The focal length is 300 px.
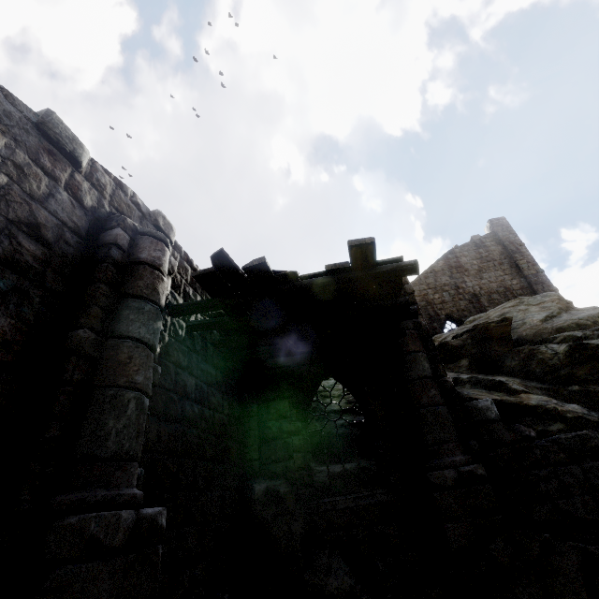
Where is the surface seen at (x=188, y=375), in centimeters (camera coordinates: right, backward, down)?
(-212, -571, 146)

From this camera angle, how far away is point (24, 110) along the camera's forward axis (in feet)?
11.9

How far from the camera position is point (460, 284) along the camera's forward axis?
75.3 ft

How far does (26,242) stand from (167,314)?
8.06 feet

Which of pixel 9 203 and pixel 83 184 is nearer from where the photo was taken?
pixel 9 203

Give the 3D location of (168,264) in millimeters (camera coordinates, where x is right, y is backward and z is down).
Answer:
(-2319, -5320, -623)

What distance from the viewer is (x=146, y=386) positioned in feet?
12.0

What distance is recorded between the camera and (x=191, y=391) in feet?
18.6

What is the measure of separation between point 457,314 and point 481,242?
7.28 metres

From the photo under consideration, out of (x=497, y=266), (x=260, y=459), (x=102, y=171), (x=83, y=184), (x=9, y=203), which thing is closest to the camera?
(x=9, y=203)

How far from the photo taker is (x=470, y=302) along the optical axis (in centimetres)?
2200

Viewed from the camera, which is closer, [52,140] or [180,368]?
[52,140]

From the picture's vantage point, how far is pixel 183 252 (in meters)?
6.64

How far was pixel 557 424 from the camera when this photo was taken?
8.30m

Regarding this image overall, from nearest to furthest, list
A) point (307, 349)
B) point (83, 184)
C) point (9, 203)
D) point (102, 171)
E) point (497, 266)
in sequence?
point (9, 203) < point (83, 184) < point (102, 171) < point (307, 349) < point (497, 266)

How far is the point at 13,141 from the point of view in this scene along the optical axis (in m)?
3.39

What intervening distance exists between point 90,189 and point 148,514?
14.0ft

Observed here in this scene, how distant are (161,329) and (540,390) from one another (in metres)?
12.5

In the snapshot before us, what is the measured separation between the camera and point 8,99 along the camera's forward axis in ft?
11.3

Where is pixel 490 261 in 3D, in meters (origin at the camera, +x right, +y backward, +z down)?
(15.04, -23.53, -2.98)

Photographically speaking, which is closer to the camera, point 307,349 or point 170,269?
point 170,269

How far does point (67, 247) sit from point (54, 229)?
240 mm

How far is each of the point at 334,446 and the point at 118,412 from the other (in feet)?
24.6
